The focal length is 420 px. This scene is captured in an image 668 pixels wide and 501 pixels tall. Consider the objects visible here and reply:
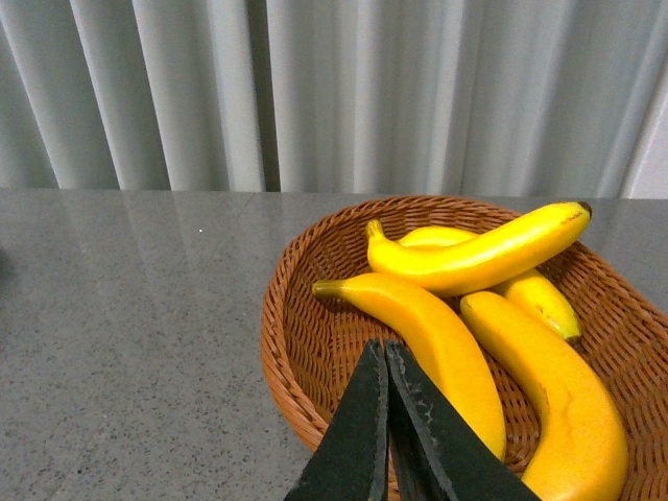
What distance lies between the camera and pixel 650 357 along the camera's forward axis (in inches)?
10.03

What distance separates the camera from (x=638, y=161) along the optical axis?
1.944 ft

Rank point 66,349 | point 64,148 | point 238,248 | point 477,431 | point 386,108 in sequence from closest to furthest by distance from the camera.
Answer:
point 477,431 < point 66,349 < point 238,248 < point 386,108 < point 64,148

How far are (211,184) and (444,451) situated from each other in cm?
66.7

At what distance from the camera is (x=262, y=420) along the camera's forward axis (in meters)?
0.275

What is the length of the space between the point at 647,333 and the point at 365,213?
0.800ft

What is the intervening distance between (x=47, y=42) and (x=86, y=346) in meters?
0.475

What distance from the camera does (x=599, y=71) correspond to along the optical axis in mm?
562

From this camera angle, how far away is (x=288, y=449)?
0.257m

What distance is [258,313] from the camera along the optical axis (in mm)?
373

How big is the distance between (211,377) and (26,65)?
1.823ft

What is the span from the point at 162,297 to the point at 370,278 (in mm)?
201

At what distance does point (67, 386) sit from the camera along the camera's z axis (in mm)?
300

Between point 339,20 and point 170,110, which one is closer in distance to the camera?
point 339,20

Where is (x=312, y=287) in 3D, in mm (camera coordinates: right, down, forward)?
(-18, 26, 341)

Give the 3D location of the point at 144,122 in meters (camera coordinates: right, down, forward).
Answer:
(-0.290, -0.203, 0.629)

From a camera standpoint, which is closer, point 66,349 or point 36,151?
point 66,349

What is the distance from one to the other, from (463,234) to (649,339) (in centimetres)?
17.4

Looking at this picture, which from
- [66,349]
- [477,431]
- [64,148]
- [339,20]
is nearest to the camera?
[477,431]

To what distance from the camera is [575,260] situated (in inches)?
13.42

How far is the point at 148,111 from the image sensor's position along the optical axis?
0.626 metres

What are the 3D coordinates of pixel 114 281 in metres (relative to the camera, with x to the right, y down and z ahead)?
(-0.225, 0.026, 0.421)
